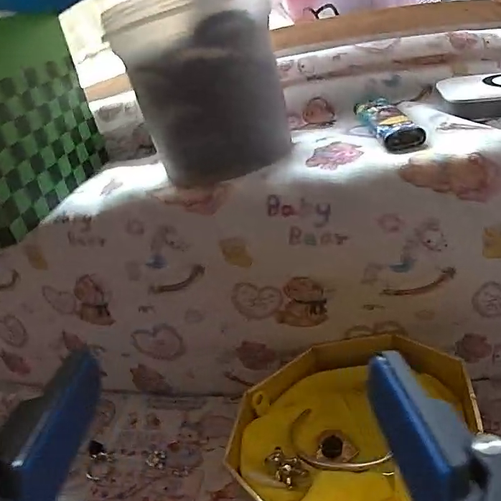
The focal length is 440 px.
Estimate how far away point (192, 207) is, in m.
0.221
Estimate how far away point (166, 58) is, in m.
0.203
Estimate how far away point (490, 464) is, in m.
0.062
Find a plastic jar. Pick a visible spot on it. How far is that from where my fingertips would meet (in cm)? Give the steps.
Where the fingertips would meet: pixel (239, 362), depth ≈ 12.9 cm
Plastic jar: pixel (192, 42), depth ≈ 19.7 cm
Forward = object depth − fingertip depth = 19.7 − 12.9 = 6.8 cm
Right of the fingertips ≈ -2.2 cm
Down from the fingertips ≈ -13.2 cm
Total distance = √(forward² + right² + down²) = √(6.8² + (-2.2)² + (-13.2)²) = 15.0 cm
